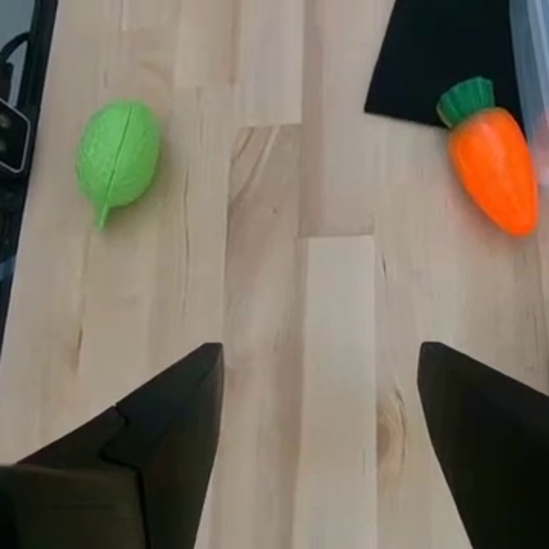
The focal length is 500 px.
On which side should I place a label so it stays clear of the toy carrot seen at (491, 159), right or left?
left
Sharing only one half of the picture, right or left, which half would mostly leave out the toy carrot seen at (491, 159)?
left
